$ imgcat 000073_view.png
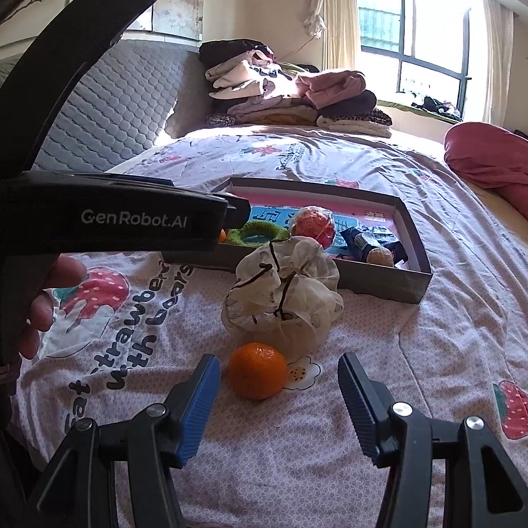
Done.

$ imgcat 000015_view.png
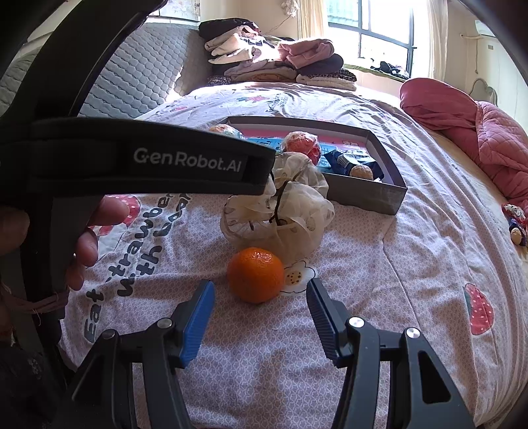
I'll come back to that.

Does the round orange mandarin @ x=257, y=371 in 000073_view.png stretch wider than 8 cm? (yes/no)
No.
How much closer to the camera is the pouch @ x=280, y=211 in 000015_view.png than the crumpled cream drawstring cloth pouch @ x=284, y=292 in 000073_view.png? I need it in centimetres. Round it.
3 cm.
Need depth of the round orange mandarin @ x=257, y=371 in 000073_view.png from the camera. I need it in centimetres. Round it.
16 cm.
